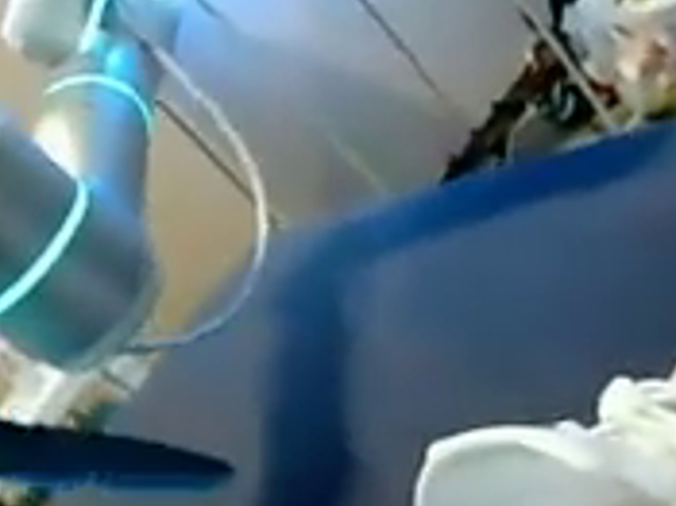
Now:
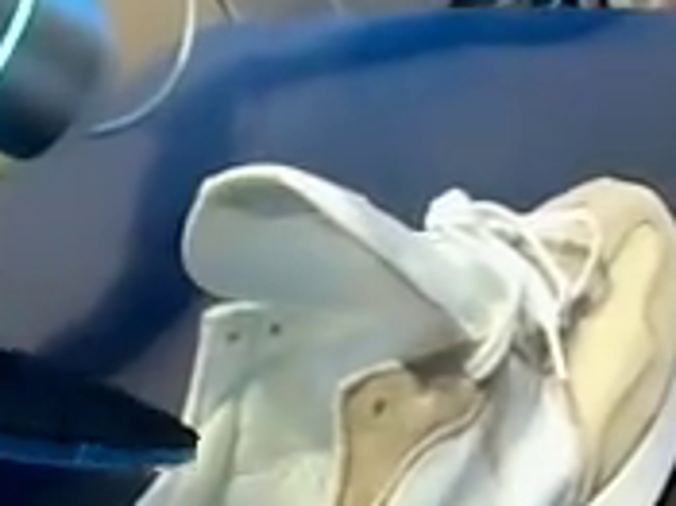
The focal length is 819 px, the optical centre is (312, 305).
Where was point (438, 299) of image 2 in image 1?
[653, 492]
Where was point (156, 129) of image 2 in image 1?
[251, 352]
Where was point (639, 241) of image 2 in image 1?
out of view
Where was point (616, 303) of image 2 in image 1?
out of view
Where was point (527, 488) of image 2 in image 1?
out of view
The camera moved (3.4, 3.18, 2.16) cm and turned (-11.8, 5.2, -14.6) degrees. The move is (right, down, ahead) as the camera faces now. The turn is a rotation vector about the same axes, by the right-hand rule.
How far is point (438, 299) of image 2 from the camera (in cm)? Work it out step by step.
Same point in image 1: (653, 492)
Lens distortion: too large to triangulate
Estimated depth ≈ 22.5 cm
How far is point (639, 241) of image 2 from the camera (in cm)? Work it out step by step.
Same point in image 1: out of view, so can't triangulate
Estimated depth ≈ 28.2 cm
